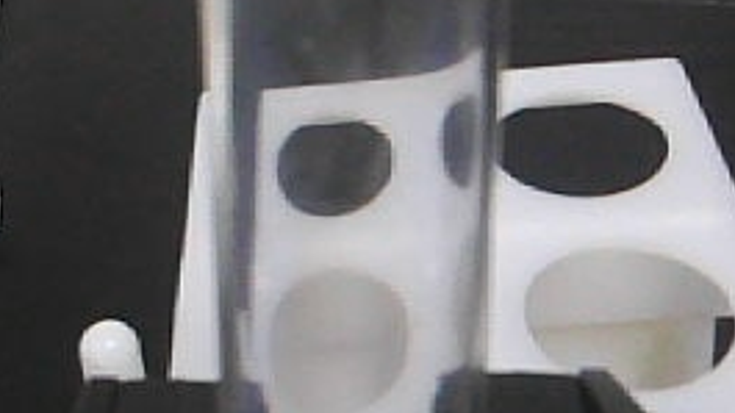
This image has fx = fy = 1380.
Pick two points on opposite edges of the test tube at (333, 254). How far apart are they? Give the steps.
Real span: about 1.8 cm
Opposite edges: (216, 252), (485, 258)
Span in the image = sqrt((485 - 216)^2 + (258 - 252)^2) = 269 px
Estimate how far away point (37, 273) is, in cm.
31.8
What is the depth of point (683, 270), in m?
0.30
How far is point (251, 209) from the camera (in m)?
0.09
